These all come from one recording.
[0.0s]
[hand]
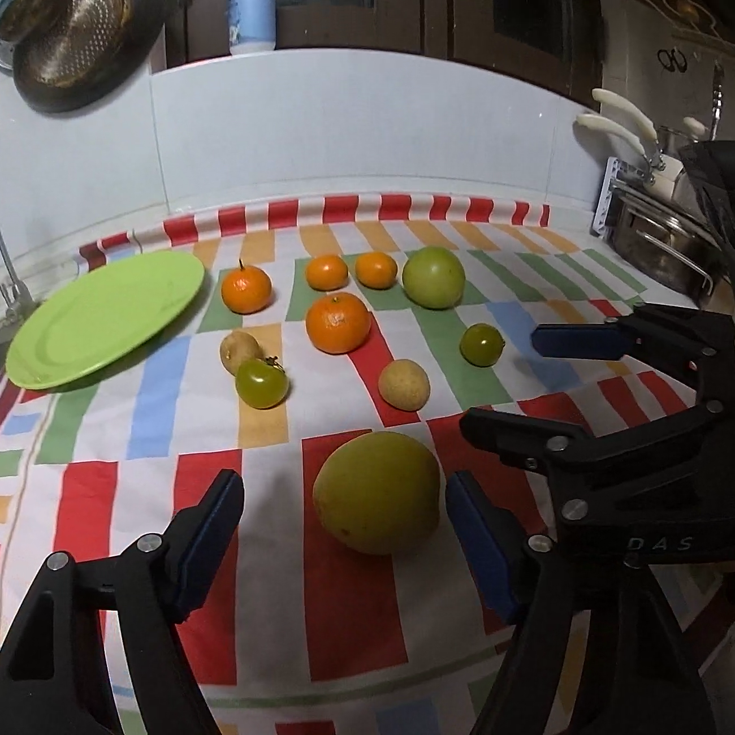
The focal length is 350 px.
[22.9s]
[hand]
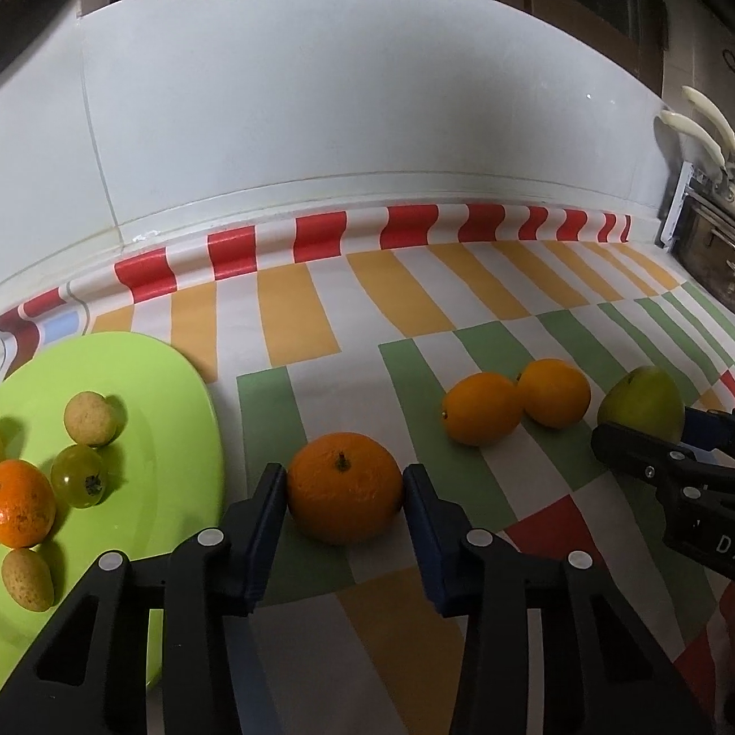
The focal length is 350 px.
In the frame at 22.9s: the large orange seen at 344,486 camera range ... 10.1 cm
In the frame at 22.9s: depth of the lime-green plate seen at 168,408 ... 14.5 cm
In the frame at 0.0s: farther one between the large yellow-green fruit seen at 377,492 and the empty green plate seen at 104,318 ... the empty green plate
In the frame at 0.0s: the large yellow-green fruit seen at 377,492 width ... 4.7 cm
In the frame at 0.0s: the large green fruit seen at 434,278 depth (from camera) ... 24.4 cm
